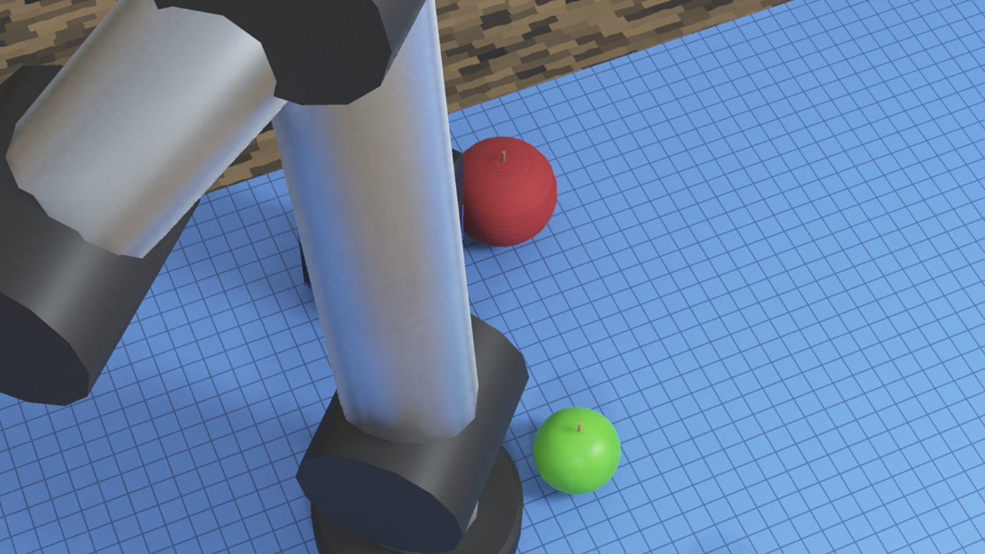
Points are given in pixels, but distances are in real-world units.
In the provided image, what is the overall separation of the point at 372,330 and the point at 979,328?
0.56 meters

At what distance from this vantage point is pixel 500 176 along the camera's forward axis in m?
1.25

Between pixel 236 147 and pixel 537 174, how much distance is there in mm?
526

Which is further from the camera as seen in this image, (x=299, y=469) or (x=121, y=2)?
(x=299, y=469)

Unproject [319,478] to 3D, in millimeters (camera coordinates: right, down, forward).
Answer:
(-104, 121, 1037)

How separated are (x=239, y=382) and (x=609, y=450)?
0.27 metres

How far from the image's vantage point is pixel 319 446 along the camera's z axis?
1.02 m

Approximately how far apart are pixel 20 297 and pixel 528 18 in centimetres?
199.2

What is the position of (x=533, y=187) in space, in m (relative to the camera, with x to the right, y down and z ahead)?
(0.030, -0.065, 1.256)

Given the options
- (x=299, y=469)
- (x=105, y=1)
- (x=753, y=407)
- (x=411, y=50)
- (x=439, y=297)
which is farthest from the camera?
(x=105, y=1)

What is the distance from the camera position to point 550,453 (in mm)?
1160

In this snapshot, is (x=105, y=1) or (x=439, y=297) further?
(x=105, y=1)

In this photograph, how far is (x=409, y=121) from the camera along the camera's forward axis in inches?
30.82

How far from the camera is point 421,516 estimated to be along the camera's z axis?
1029 mm

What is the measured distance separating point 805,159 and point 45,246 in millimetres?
758

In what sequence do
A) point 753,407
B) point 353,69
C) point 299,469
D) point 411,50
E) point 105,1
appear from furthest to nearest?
point 105,1 > point 753,407 > point 299,469 > point 411,50 > point 353,69

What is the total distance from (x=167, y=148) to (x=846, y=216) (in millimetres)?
723

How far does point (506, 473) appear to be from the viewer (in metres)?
1.16

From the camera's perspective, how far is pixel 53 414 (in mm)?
1221

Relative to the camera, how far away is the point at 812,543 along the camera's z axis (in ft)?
3.87

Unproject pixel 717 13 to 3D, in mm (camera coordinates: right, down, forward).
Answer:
(350, -410, 2683)

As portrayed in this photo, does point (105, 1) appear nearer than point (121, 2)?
No

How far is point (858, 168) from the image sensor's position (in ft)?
4.45
